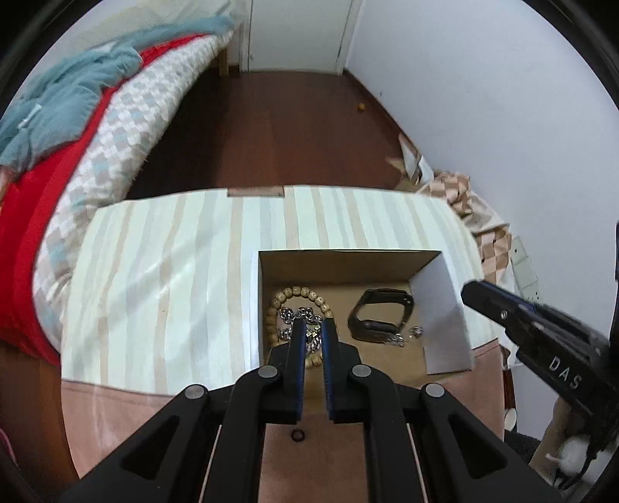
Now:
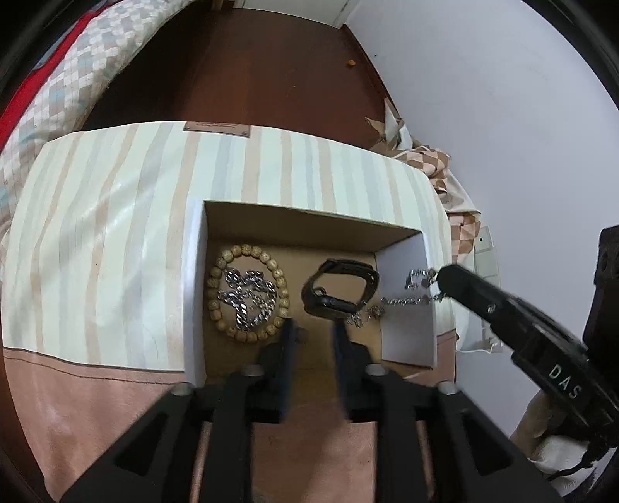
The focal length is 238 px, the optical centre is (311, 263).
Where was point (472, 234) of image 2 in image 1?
[505, 247]
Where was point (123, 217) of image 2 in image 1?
[186, 271]
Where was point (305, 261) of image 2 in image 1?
[347, 295]
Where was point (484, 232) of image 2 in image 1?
[517, 243]
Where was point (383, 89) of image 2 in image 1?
[395, 125]
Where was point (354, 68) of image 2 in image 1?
[365, 111]
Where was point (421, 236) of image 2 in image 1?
[442, 255]
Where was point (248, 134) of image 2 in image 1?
[283, 194]
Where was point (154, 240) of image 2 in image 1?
[216, 288]
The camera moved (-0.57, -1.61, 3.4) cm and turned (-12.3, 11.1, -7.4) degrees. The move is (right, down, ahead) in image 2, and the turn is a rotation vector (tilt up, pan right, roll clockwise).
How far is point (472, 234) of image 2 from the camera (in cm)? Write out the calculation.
In image 1: (505, 247)
Lens distortion: too large to triangulate
Depth by eye ~ 61.0 cm
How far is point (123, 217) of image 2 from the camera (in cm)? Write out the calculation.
In image 1: (186, 271)
Lens distortion: too large to triangulate
Depth by eye ~ 15.4 cm
